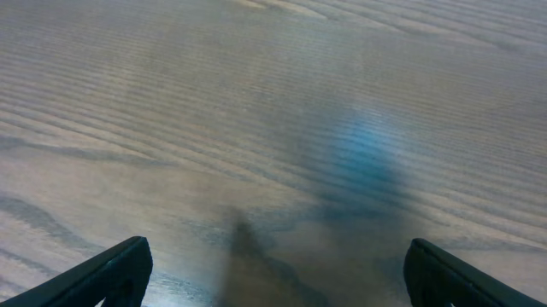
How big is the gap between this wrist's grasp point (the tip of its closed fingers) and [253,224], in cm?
8.5

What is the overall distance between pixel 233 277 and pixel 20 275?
127mm

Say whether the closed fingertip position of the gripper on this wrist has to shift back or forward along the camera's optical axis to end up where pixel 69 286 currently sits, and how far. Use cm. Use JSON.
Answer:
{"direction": "back", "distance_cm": 3.4}

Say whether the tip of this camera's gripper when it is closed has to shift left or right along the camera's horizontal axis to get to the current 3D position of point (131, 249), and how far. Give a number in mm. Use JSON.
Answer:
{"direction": "left", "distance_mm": 43}

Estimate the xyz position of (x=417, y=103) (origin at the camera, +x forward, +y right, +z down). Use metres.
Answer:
(0.223, 0.114, -0.041)

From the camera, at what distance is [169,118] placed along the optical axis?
213 mm

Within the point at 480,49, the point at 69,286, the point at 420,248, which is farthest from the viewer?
the point at 480,49

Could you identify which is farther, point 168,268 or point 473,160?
point 473,160

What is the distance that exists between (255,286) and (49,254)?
0.128 m

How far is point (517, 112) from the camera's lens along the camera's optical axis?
0.720 ft

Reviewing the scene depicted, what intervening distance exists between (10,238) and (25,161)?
5.4cm

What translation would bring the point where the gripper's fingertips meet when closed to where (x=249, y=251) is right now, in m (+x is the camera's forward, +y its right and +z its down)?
(0.076, -0.015, 0.027)

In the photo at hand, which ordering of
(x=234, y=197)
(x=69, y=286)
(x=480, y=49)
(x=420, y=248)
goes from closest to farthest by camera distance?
(x=69, y=286), (x=420, y=248), (x=234, y=197), (x=480, y=49)

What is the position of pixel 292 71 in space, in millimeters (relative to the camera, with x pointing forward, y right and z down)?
(236, 15, -71)

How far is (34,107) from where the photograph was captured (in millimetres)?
217

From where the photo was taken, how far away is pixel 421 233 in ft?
0.580

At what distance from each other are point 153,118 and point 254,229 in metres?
0.117

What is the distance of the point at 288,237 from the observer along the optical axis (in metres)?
0.175

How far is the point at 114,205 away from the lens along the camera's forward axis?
183 millimetres

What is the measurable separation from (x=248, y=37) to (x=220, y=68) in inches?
1.71

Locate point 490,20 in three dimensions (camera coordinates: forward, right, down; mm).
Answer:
(270, 211, -131)

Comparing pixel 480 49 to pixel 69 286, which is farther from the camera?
pixel 480 49

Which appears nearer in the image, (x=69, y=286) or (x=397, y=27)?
(x=69, y=286)

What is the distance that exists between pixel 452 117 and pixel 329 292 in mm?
164

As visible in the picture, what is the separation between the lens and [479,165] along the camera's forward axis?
198 millimetres

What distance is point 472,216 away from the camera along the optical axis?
182 mm

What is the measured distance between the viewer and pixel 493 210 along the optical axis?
0.603 ft
